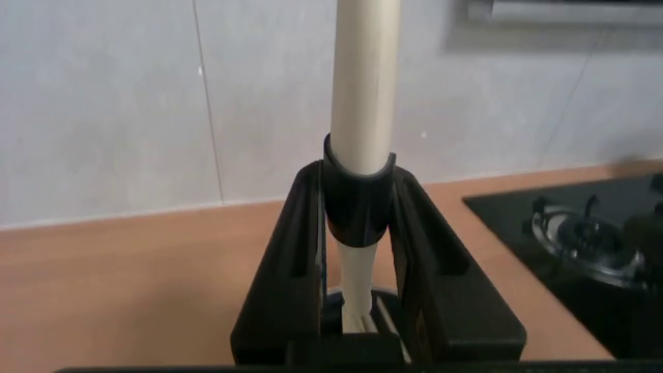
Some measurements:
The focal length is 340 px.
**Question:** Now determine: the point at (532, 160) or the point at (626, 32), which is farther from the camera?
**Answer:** The point at (532, 160).

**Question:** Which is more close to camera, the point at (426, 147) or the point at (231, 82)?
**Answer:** The point at (231, 82).

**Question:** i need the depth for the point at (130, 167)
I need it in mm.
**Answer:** 609 millimetres.

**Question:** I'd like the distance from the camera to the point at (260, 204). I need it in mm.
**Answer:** 693 millimetres.

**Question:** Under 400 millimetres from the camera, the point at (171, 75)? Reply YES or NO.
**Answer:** NO.

